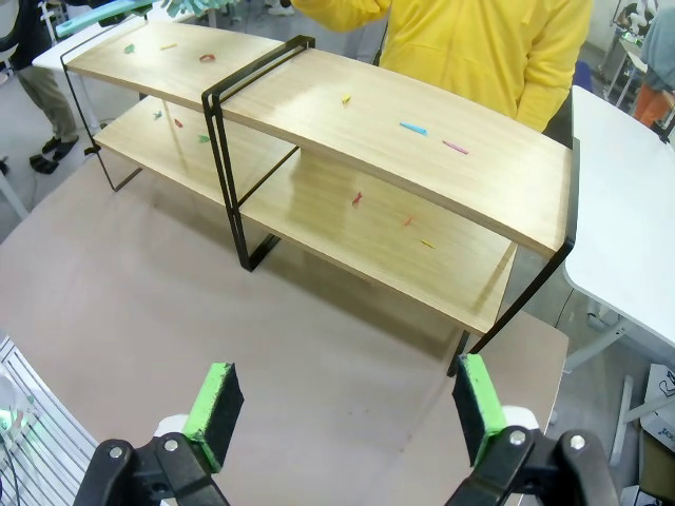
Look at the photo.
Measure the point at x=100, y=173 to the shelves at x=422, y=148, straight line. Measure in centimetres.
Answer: 81.2 cm
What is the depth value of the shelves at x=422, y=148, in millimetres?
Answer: 379 mm
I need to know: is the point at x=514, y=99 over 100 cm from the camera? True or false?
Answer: false
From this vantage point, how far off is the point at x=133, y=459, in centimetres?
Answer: 8.2 cm
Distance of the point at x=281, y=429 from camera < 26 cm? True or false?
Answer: false
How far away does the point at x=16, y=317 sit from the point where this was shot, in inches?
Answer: 22.5 in
